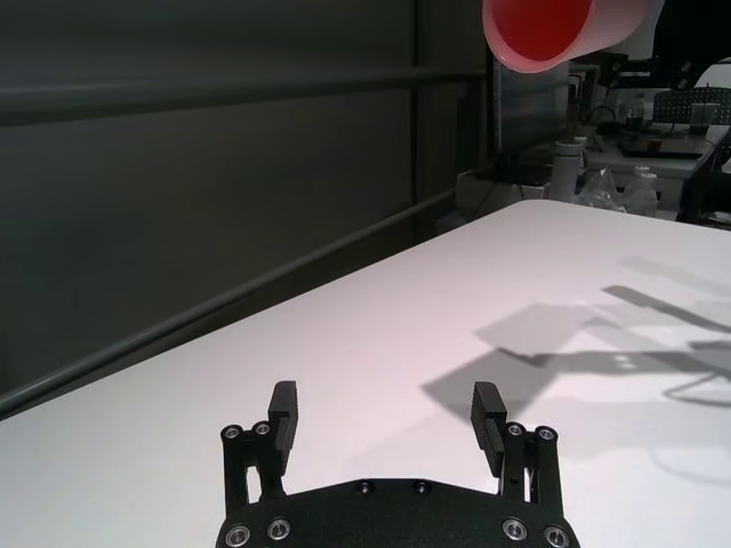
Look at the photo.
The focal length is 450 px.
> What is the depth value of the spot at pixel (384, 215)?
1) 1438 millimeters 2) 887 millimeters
1) 1438 millimeters
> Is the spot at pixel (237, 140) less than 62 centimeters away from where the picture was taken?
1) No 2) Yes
1) No
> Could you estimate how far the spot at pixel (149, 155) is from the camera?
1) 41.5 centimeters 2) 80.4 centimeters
2) 80.4 centimeters
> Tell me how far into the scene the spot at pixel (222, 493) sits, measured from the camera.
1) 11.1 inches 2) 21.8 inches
1) 11.1 inches
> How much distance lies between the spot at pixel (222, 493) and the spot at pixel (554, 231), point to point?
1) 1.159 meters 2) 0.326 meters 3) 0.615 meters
3) 0.615 meters
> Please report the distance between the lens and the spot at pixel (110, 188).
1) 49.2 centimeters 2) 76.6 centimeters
2) 76.6 centimeters
